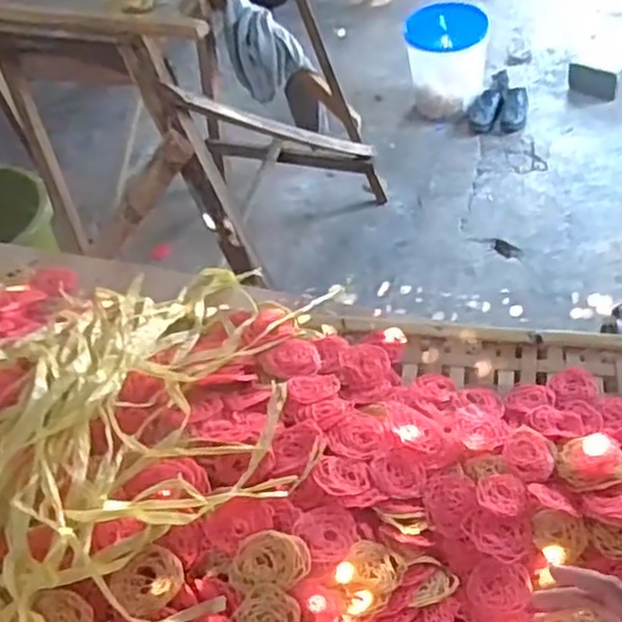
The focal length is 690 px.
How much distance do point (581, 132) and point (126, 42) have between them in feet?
6.283

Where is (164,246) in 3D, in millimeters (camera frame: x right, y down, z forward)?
(-471, -189, 2603)

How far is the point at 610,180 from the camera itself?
2.464 m

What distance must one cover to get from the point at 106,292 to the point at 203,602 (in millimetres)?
573

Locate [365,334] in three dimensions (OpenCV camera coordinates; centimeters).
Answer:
(7.7, 3.5, 94.3)

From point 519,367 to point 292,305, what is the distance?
332mm

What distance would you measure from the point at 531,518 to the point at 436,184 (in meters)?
2.089

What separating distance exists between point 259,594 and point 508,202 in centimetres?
207.4

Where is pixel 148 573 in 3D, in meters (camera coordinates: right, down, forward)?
(-0.150, 0.246, 0.647)

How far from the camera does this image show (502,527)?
0.663m

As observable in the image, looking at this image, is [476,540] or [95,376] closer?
[476,540]

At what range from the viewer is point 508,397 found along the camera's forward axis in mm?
845

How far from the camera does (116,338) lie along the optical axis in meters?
0.881

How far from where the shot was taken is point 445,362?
913 mm

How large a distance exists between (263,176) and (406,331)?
1682mm

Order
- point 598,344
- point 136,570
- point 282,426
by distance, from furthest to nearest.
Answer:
point 598,344 > point 282,426 > point 136,570

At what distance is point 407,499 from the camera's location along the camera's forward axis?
0.699 metres

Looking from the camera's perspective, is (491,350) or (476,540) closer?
(476,540)

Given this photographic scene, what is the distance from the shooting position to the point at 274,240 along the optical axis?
2500 mm

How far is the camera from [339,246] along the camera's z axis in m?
2.424

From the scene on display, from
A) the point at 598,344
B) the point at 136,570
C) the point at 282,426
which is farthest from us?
the point at 598,344

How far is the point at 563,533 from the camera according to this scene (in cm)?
66.2

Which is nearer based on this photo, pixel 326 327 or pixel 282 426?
pixel 282 426
